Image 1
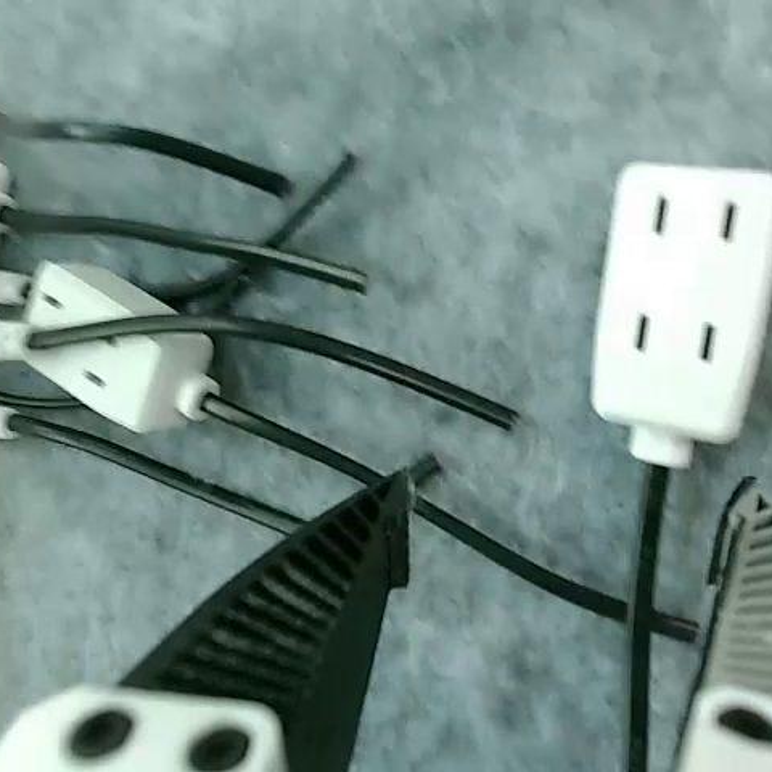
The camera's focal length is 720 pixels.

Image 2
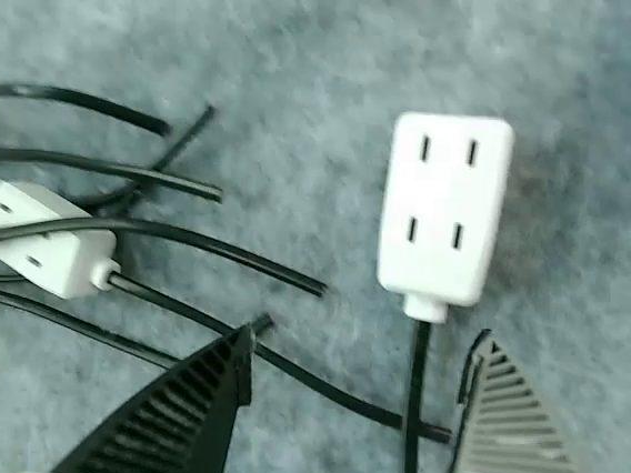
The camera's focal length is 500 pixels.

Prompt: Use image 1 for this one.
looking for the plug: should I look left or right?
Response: right

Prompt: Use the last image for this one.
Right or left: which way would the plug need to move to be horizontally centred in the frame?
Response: left

